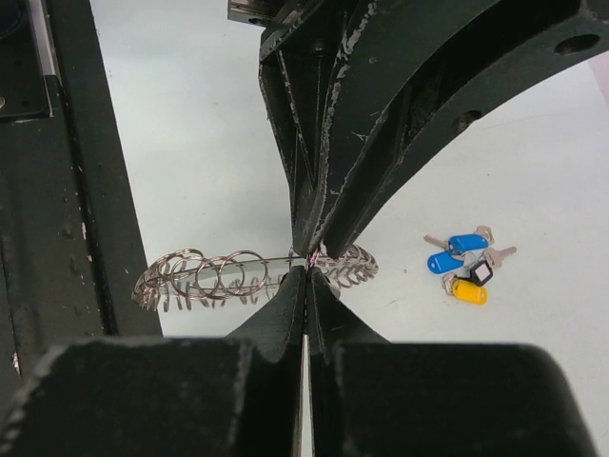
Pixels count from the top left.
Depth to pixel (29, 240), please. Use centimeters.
29.8
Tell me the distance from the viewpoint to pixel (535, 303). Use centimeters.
44.3
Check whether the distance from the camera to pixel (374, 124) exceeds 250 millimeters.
Nope.
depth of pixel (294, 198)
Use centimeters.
15.4
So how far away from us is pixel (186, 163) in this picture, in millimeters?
355
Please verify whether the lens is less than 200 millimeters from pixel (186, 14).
Nope.
